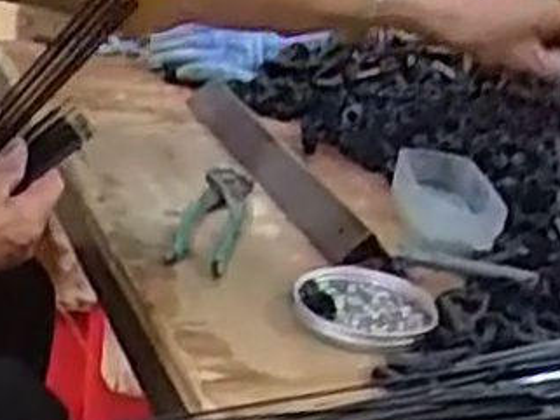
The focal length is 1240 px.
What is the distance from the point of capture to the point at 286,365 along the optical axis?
2.334 ft

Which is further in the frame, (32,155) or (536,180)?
(536,180)

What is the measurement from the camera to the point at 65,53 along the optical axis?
81.7 cm

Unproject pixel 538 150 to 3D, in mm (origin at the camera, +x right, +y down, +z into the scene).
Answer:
(200, -46, 977)

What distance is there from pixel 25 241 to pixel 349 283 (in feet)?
0.69

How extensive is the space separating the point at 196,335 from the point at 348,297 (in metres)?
0.11

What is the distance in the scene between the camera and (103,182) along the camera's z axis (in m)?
0.89

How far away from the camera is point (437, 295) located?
0.80 metres

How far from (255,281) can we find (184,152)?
216mm

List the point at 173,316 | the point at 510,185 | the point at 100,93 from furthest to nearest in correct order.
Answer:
the point at 100,93 → the point at 510,185 → the point at 173,316

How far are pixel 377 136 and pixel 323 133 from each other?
49 mm

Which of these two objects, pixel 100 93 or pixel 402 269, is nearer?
pixel 402 269

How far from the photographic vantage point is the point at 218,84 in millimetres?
1096

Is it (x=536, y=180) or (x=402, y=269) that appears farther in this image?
(x=536, y=180)

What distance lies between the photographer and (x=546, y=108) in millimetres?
1041

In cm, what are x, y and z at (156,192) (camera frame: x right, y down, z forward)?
(-9.1, -1.3, 90.7)

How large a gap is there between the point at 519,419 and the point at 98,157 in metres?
0.43

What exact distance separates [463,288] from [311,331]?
0.12m

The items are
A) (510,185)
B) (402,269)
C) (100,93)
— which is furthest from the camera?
(100,93)

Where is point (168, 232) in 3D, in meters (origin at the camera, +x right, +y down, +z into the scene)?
(-0.075, 0.015, 0.828)

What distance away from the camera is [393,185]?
96.1 cm

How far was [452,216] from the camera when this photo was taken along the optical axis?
2.964 feet

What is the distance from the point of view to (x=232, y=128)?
101.9 cm
